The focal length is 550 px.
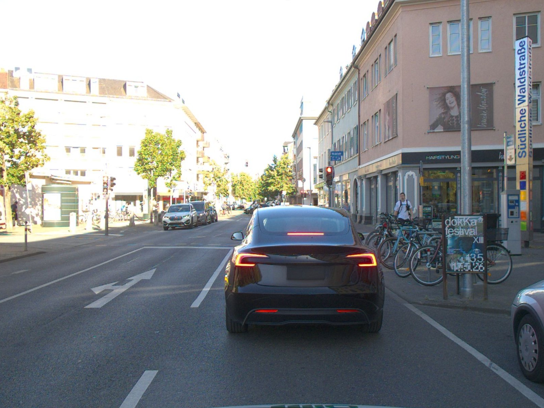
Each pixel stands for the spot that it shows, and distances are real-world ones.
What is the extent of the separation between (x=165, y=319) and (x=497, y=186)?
2263cm

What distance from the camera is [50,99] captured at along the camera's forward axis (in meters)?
77.9

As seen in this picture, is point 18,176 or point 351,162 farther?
point 351,162

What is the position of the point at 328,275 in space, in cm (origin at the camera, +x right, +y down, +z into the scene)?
(59, 71, 570)

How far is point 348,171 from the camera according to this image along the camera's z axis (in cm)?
4480

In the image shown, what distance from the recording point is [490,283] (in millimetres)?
9830

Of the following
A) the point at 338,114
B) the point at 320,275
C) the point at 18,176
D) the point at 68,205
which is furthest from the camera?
the point at 338,114

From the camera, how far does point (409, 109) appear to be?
27.2 meters

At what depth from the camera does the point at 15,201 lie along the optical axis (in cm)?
4030

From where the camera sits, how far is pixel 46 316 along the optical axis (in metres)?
7.66

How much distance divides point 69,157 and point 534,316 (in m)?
81.3

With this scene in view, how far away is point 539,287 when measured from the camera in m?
4.81

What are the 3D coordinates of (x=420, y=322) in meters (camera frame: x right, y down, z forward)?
(1.90, 1.44, 6.97)

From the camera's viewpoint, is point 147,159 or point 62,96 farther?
point 62,96

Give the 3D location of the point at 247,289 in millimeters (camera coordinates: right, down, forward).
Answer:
(-261, 857, 5795)

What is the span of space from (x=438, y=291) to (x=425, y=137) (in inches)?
739

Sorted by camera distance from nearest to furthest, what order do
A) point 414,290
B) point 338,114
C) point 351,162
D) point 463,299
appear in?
point 463,299
point 414,290
point 351,162
point 338,114

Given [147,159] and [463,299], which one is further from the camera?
[147,159]

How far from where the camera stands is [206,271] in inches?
484

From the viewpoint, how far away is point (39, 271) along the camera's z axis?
1359cm

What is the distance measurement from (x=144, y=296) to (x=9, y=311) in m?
1.98

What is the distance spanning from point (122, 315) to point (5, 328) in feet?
4.66

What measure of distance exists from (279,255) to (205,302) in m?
3.08
